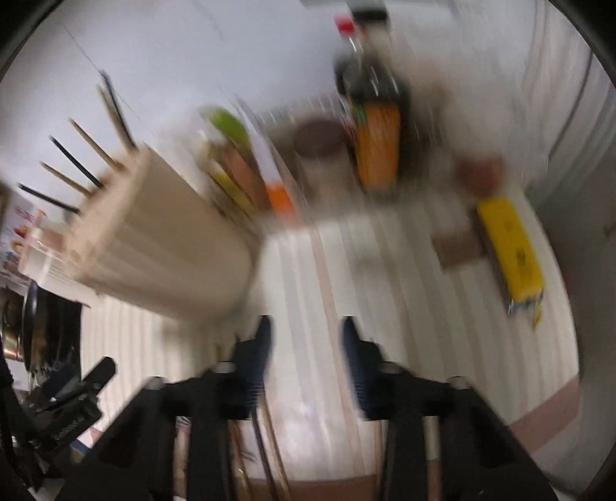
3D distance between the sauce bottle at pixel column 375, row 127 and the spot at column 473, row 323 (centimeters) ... 25.5
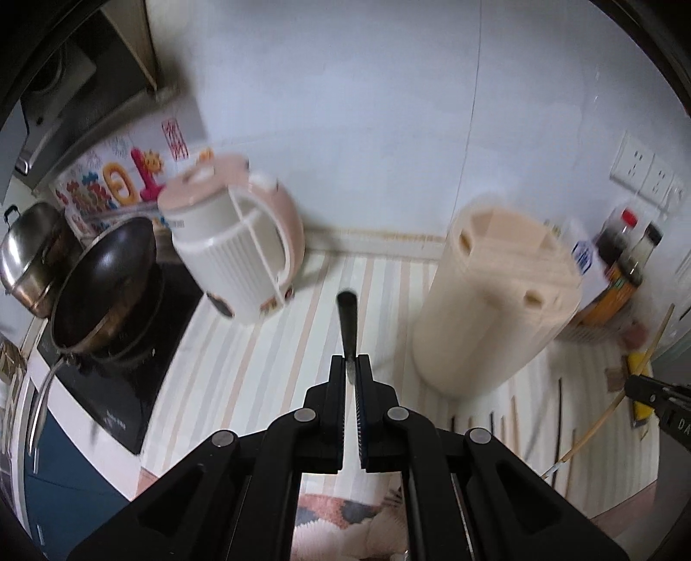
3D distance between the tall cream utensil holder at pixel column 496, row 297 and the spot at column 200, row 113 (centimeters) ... 46.6
